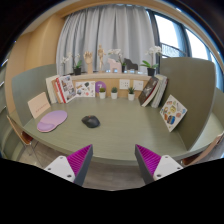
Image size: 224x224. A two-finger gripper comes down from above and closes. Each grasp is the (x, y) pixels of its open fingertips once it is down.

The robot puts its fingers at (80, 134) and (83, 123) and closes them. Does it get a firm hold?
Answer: No

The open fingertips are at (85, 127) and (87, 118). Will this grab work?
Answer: Yes

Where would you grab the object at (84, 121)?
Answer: [[87, 128], [99, 119]]

